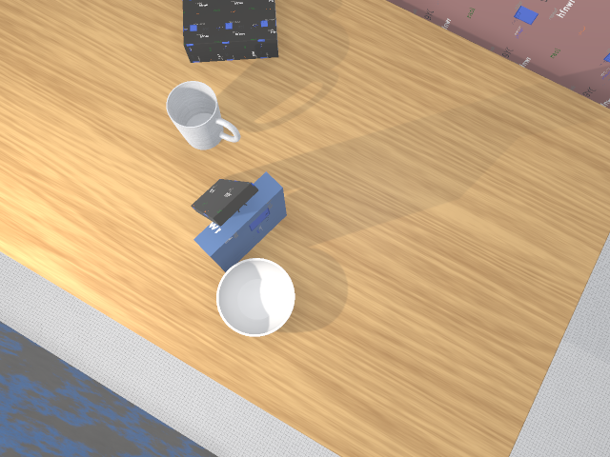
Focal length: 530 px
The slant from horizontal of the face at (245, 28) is 0 degrees.
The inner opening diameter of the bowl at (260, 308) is 11.2 cm.
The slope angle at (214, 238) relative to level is 0 degrees.
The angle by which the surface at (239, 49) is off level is 90 degrees.
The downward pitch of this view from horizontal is 77 degrees.
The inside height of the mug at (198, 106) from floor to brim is 9.8 cm.
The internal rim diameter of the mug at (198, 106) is 7.4 cm.
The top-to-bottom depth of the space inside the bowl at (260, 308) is 3.6 cm.
